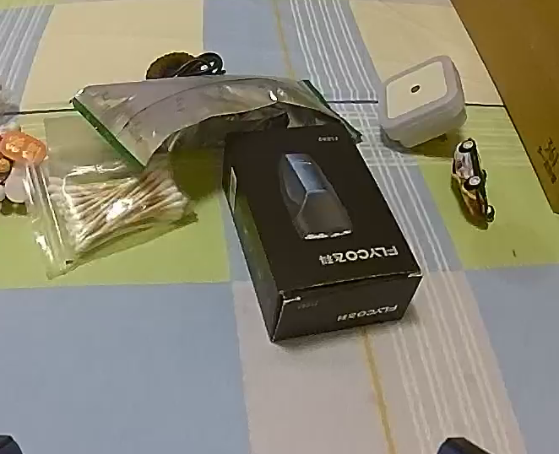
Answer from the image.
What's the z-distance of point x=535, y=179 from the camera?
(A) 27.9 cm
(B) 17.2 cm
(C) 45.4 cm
C
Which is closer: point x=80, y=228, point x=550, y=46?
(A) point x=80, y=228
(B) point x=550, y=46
A
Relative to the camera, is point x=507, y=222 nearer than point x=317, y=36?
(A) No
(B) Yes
B
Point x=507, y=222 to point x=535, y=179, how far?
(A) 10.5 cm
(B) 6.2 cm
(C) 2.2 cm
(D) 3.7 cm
B
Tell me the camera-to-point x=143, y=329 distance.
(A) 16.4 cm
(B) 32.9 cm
B
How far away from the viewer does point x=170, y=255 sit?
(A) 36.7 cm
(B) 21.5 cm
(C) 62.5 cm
A
